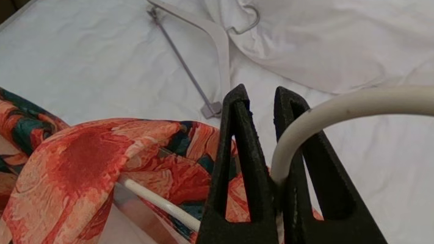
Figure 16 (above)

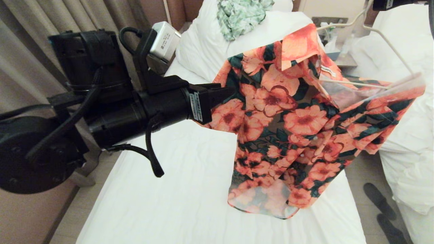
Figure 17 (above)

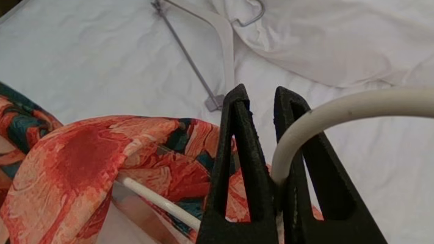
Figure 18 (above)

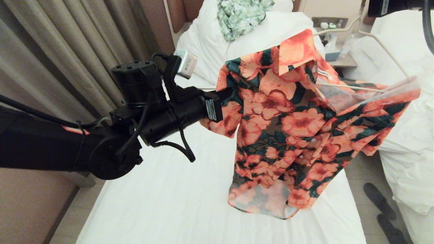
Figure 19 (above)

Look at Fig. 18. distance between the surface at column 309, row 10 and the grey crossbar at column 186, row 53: 33.0 centimetres.
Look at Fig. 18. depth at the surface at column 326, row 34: 90.8 centimetres.
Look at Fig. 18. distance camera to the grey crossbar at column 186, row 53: 102.3 centimetres.
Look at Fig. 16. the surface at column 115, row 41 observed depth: 104.5 centimetres.
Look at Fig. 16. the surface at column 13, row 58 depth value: 98.4 centimetres.
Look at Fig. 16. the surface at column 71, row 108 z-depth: 93.1 centimetres.
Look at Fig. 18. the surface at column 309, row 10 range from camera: 90.4 centimetres.
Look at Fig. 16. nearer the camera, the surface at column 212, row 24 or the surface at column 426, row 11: The surface at column 426, row 11.
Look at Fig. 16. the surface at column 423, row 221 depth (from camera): 84.8 centimetres.
